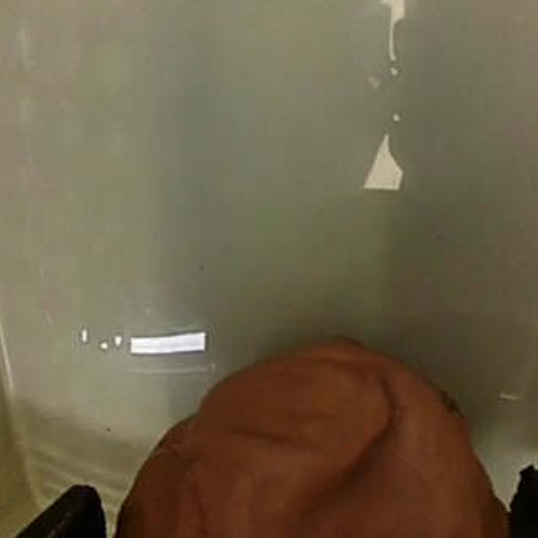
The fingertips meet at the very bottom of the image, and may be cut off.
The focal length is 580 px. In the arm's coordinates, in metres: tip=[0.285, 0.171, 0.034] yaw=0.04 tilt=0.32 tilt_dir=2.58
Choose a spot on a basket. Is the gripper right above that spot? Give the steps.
Basket: pixel (149, 112)
Where the gripper would land: (332, 439)
Gap right in the image: about -0.036 m
Gap up in the image: about 0.068 m
Image right, in the arm's axes = (cos(yaw), sin(yaw)) = (cos(0.04), sin(0.04)) = (0.999, 0.040)
Image up, in the arm's axes = (-sin(yaw), cos(yaw)) = (-0.040, 0.999)
Move = gap right * image right + gap up * image up = -0.036 * (0.999, 0.040) + 0.068 * (-0.040, 0.999) = (-0.039, 0.066) m
New position = tip + move = (0.285, 0.171) + (-0.039, 0.066) = (0.246, 0.237) m
Distance to move = sqrt((-0.039)^2 + 0.066^2) = 0.077 m
Lined up (within 0.02 m)? 0.077 >= 0.02, so no
